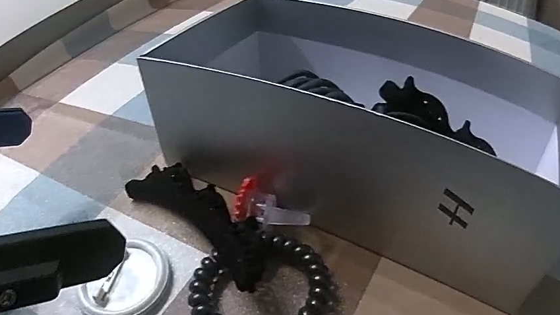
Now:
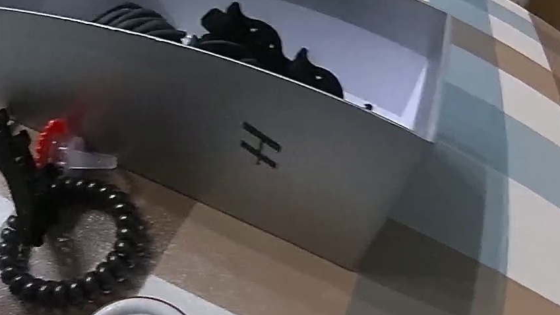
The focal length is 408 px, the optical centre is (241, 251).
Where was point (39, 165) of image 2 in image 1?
[237, 220]
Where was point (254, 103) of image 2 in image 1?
[455, 172]
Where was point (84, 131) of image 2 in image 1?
[276, 189]
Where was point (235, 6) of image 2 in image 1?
[410, 80]
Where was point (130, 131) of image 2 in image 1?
[326, 191]
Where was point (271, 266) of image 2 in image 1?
[449, 313]
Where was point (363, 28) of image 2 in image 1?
[502, 97]
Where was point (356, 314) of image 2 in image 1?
out of view
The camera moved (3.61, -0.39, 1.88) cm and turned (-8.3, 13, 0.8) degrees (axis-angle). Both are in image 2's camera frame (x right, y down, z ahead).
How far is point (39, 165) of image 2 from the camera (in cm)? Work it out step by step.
In image 1: (237, 220)
Lens distortion: too large to triangulate
Estimated depth ≈ 13.5 cm
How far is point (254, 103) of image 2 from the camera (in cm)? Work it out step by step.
In image 1: (455, 172)
Lens distortion: too large to triangulate
Estimated depth ≈ 10.1 cm
